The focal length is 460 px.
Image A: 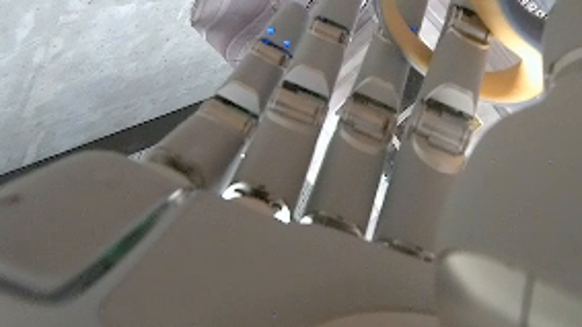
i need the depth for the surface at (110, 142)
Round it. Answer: 151 cm
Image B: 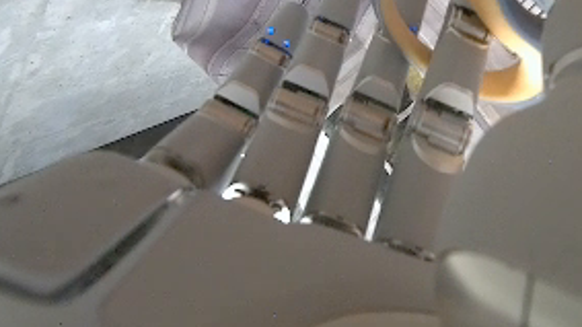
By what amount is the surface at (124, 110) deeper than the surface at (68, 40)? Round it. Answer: 45 cm
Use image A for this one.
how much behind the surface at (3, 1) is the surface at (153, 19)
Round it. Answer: 29 cm
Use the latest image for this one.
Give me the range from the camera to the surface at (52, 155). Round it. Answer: 140 cm
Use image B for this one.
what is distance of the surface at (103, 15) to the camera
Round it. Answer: 98 cm
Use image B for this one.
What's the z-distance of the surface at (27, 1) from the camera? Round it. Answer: 83 cm
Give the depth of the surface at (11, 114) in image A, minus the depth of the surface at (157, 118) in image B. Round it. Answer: -52 cm
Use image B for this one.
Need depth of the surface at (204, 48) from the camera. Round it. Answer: 98 cm
